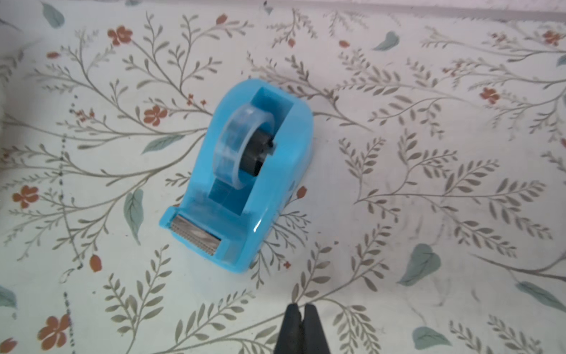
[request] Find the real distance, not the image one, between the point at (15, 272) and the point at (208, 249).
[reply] roughly 13.0 cm
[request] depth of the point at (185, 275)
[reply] Around 15.0 cm.
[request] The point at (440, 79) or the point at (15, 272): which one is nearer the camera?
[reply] Looks like the point at (15, 272).
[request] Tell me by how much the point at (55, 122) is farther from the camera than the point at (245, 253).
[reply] Close to 4.9 cm.
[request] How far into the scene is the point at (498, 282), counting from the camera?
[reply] 14.3 cm or so.
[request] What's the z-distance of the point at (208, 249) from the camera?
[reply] Somewhere near 11.5 cm.
